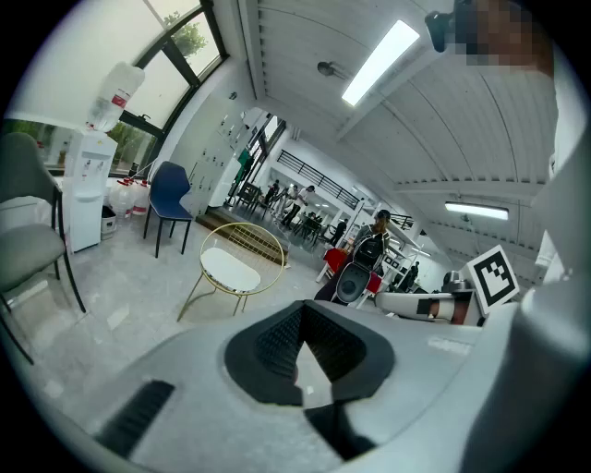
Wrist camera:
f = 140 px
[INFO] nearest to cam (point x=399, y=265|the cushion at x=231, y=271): The cushion at x=231, y=271.
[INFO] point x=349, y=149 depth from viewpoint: 2.7 m.
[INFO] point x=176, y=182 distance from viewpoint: 1.1 m.
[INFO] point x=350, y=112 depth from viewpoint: 1.8 m.
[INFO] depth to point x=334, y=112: 2.0 m.
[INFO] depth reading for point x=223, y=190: 2.5 m.
